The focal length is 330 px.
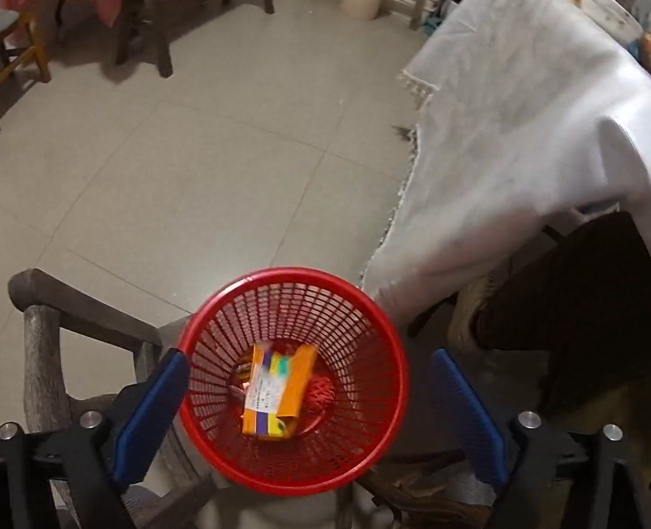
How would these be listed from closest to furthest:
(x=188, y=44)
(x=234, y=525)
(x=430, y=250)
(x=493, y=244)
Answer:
(x=493, y=244)
(x=430, y=250)
(x=234, y=525)
(x=188, y=44)

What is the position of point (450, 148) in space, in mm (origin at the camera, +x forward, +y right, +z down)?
(391, 165, -151)

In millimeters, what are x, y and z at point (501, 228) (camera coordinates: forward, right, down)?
(154, 92, -18)

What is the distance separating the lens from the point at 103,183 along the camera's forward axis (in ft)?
2.52

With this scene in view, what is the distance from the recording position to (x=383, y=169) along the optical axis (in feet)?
3.22

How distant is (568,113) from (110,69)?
1.52 meters

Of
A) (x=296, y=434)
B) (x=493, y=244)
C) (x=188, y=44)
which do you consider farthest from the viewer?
(x=188, y=44)

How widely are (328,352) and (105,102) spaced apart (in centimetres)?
116.7

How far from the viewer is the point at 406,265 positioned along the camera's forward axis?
11.68 inches

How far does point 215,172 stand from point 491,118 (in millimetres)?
759

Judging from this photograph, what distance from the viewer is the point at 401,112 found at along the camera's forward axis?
1.14 metres

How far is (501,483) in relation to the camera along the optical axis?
0.182ft

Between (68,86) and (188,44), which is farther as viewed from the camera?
(188,44)

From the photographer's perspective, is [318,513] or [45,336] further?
[318,513]

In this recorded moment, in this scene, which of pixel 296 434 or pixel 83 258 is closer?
pixel 296 434

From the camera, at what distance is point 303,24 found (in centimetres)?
134.9

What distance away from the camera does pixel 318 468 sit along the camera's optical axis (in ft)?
0.90

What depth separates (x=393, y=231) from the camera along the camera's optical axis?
551mm

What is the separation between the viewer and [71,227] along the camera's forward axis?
2.272 feet

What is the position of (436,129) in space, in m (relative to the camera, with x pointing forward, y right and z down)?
(0.569, 0.214, -0.256)

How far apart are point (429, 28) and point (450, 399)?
7.372 feet

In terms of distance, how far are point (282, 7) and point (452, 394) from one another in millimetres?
1998

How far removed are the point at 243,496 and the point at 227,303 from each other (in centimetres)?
50.6
